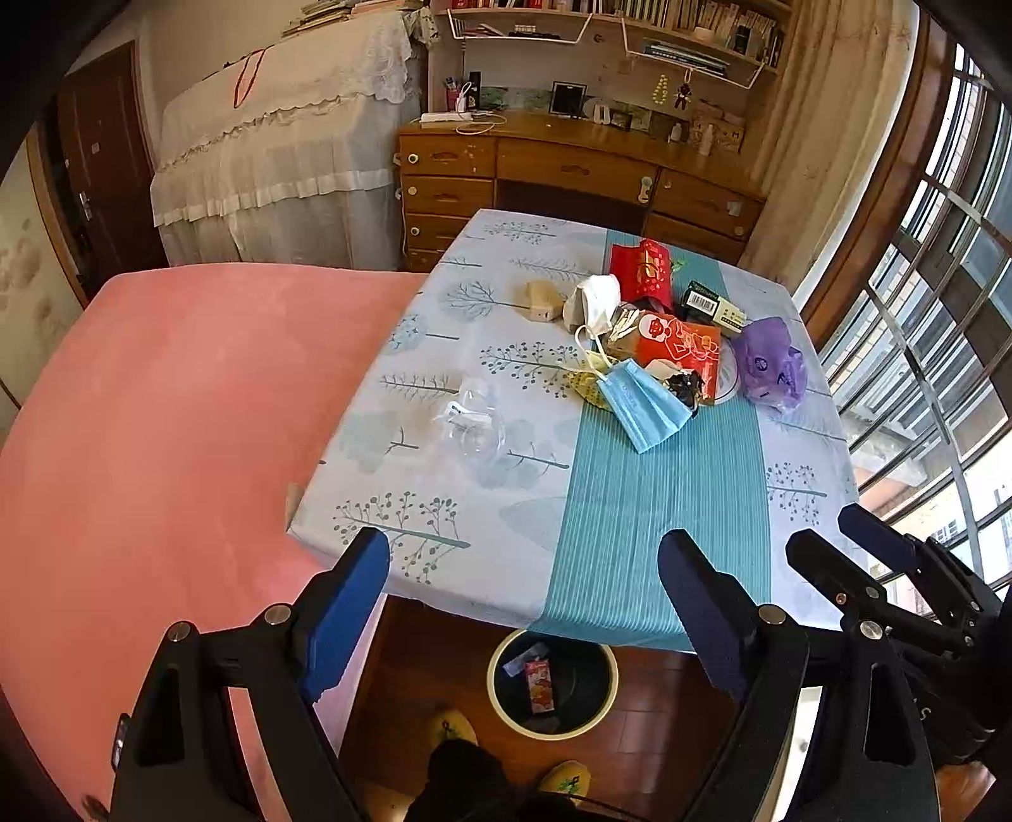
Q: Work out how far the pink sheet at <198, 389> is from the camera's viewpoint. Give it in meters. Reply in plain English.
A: The z-distance from the camera to the pink sheet at <198, 389> is 0.547 meters.
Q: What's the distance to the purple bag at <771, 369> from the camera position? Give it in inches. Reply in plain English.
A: The distance from the camera to the purple bag at <771, 369> is 17.7 inches.
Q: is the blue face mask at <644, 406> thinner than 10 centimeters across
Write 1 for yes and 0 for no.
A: 1
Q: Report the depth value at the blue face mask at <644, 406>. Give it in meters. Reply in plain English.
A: The camera sees the blue face mask at <644, 406> at a depth of 0.365 meters.
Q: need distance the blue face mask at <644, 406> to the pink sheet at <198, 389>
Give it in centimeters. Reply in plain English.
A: Taking depth into account, the blue face mask at <644, 406> and the pink sheet at <198, 389> are 76.3 centimeters apart.
